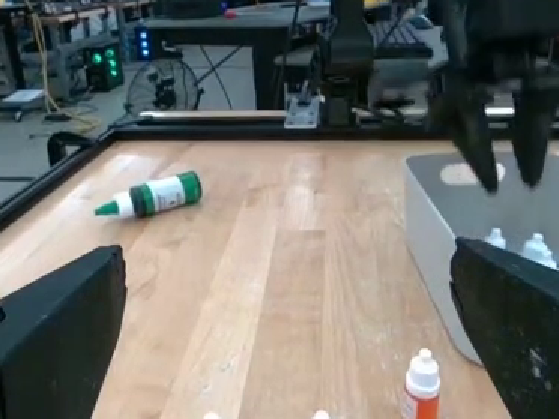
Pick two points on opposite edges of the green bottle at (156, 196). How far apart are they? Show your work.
Real span ~ 12.1 cm
Endpoints: (95, 214), (200, 184)
Span in pixels = sqrt((200 - 95)**2 + (214 - 184)**2) = 109 px
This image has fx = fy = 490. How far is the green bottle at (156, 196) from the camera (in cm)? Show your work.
Distance from the camera = focal length * real span / span in pixels = 490 * 12.1 / 109 = 54.4 cm
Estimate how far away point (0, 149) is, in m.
3.481
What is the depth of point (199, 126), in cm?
80.5
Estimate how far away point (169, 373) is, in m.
0.325
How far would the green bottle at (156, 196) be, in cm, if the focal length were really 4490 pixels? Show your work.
Distance from the camera = focal length * real span / span in pixels = 4490 * 12.1 / 109 = 498.4 cm
